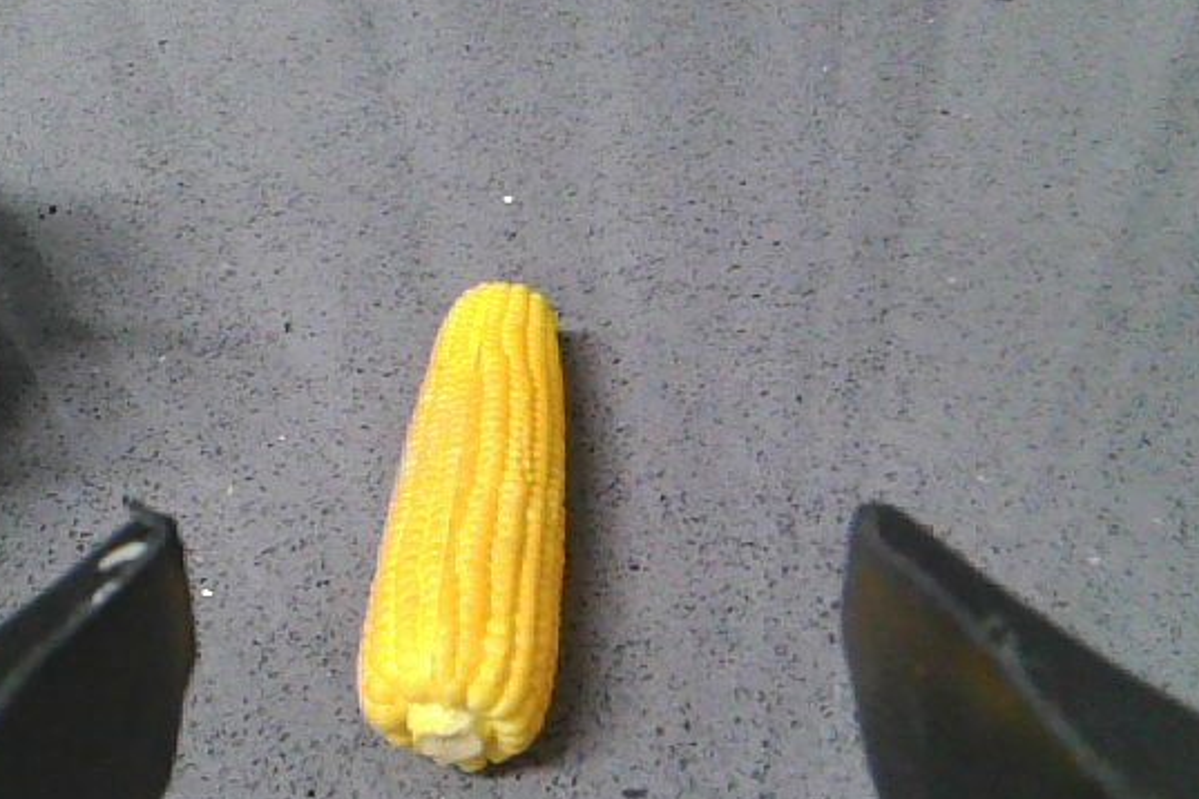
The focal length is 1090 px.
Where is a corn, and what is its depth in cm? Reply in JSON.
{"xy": [463, 617], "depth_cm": 27.3}
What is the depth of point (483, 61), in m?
0.551
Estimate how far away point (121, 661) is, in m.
0.089
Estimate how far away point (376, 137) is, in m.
0.513
